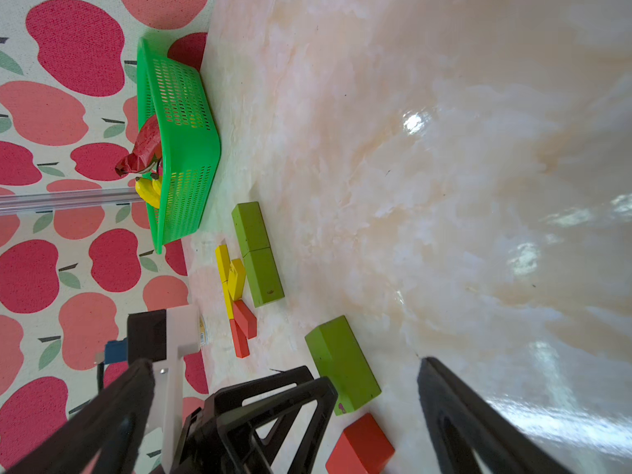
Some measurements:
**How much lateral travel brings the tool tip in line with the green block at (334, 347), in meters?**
right 0.042m

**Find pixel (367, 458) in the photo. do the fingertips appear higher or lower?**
higher

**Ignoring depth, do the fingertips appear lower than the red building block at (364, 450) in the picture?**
no

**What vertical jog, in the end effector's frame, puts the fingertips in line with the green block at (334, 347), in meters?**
down 0.101m

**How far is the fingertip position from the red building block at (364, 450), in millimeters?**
approximately 172mm

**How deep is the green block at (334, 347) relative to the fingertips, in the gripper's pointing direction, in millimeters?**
approximately 97mm

